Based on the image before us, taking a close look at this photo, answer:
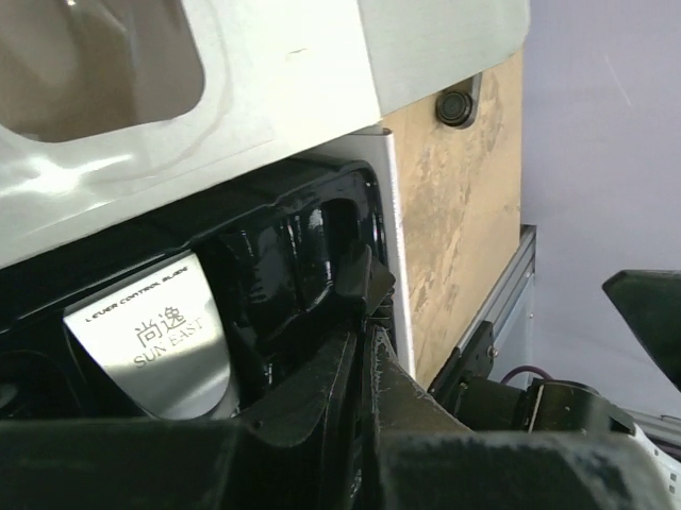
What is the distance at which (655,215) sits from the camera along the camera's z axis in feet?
1.683

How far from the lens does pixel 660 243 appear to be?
52.5 cm

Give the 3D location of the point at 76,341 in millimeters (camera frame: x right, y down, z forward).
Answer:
(-58, 19, 106)

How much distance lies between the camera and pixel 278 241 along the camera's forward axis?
0.145m

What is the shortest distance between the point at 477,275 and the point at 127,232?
1.339 feet

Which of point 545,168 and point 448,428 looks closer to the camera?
point 448,428

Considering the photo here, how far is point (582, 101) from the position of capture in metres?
0.501

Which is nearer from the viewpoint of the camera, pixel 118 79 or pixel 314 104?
pixel 118 79

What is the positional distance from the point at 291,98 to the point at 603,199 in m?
0.537

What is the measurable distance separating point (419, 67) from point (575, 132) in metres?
0.457

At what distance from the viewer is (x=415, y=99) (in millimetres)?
158

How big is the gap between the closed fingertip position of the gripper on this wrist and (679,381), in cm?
17.7

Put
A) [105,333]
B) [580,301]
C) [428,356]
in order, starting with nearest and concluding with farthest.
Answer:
1. [105,333]
2. [428,356]
3. [580,301]

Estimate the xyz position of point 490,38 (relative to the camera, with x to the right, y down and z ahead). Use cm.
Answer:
(4.7, -6.8, 13.9)

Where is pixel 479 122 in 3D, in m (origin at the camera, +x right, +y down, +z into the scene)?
(0.127, -0.121, 0.406)

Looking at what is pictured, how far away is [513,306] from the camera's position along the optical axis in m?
0.589

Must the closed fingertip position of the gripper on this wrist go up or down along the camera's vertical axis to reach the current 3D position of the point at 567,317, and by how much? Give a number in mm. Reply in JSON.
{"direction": "down", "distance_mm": 68}

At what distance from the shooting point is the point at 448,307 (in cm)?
41.4

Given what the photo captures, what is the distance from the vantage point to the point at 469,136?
0.392 m

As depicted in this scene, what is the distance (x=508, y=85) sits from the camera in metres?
0.457

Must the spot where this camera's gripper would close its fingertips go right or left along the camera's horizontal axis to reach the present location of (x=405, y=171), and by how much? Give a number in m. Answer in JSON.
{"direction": "right", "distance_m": 0.038}

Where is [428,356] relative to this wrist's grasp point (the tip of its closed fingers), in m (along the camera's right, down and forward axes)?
(0.070, 0.063, 0.246)

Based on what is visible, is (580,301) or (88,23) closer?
(88,23)

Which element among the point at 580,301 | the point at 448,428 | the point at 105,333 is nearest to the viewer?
the point at 448,428

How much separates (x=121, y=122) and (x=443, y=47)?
0.101 metres

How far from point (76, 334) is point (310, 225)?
0.243ft

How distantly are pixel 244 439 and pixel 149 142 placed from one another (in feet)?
0.256
